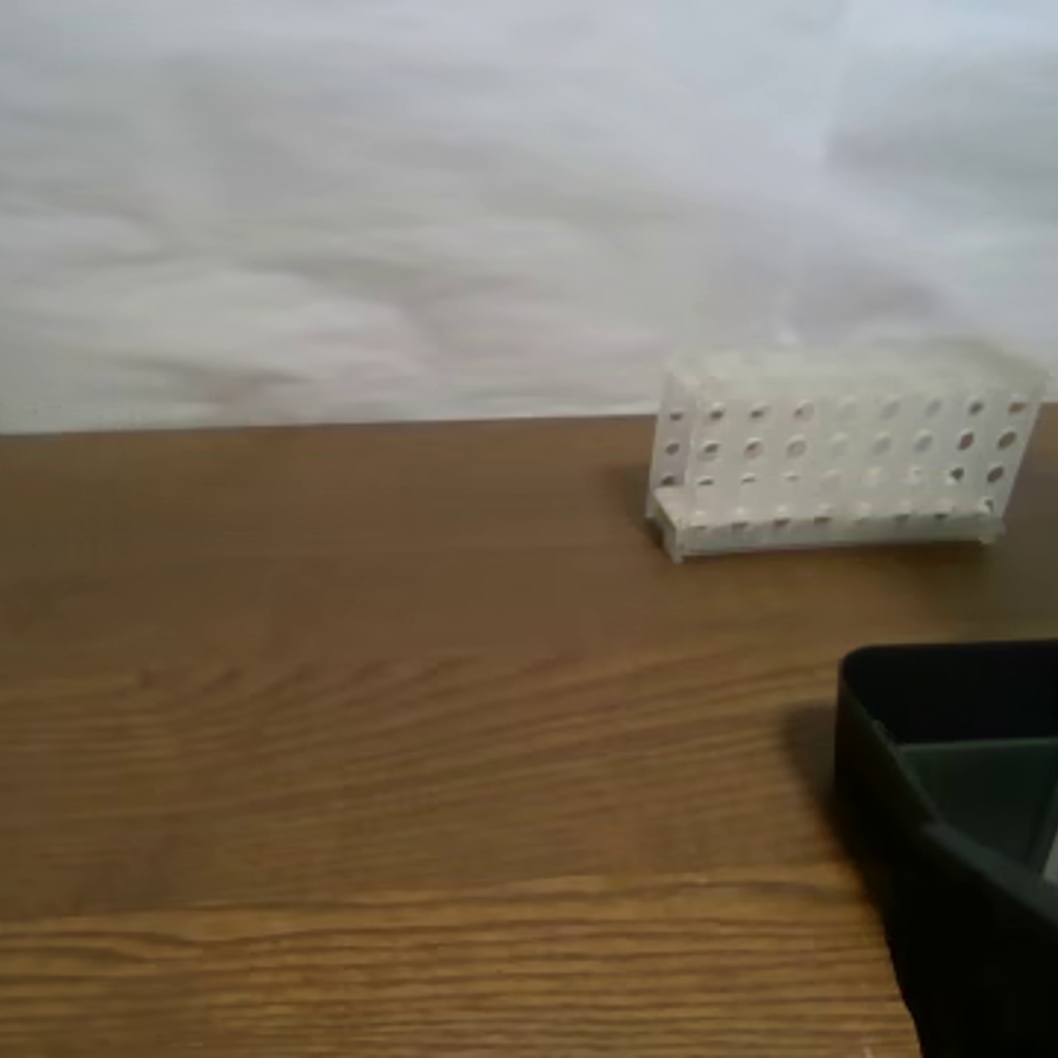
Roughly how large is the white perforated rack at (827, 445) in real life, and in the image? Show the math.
Physical size ≈ 18.3 cm
Edges: (654, 459), (1026, 441)
Apparent size = √((1026 − 654)² + (459 − 441)²) = 372 px
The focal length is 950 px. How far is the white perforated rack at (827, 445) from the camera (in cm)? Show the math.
Depth = focal length × physical size / apparent size = 950 × 18.3 / 372 = 46.7 cm
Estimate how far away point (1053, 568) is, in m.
0.479
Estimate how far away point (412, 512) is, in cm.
52.7
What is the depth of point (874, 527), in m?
0.488
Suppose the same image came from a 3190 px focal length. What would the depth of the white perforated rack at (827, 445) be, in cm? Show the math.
Depth = focal length × physical size / apparent size = 3190 × 18.3 / 372 = 156.9 cm
